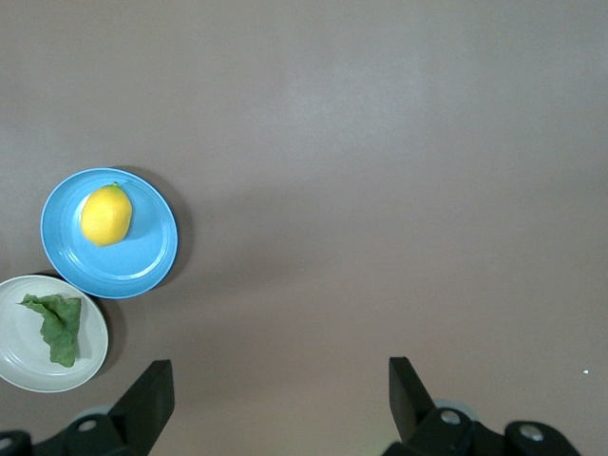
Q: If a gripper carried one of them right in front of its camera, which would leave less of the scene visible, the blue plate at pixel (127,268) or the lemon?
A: the blue plate
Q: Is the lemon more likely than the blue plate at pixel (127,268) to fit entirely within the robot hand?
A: yes
